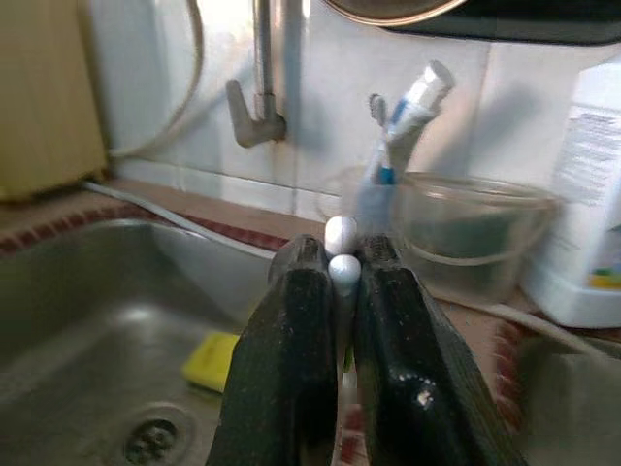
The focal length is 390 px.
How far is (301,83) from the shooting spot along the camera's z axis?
0.434 meters

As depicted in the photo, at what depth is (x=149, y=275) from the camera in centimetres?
50.6

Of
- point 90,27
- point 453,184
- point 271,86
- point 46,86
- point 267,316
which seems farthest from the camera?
point 90,27

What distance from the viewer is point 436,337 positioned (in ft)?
0.205

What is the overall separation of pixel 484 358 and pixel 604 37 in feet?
0.870

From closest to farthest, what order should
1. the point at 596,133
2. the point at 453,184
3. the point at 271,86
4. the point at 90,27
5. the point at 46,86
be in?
the point at 596,133
the point at 453,184
the point at 271,86
the point at 46,86
the point at 90,27

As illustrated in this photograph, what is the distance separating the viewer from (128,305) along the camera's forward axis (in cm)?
51.5

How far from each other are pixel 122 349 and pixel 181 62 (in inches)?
14.47

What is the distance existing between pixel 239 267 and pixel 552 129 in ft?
1.113

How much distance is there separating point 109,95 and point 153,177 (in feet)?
0.425

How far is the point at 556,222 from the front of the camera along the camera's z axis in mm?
300

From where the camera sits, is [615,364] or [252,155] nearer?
[615,364]

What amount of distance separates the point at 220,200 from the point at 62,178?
20.9cm

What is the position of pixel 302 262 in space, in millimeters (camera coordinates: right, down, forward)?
(-2, 8, 82)

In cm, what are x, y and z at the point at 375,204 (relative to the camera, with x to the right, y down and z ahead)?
(6.2, -2.0, 37.4)

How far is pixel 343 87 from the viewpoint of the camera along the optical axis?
16.34 inches

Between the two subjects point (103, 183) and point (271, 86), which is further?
point (103, 183)

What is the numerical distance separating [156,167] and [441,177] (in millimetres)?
400

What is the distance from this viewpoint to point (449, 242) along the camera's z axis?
0.307 metres

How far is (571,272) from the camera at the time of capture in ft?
0.954

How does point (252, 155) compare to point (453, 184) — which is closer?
point (453, 184)

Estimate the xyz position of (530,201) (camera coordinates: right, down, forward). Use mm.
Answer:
(167, -18, 296)

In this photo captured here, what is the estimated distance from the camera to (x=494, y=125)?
366 millimetres
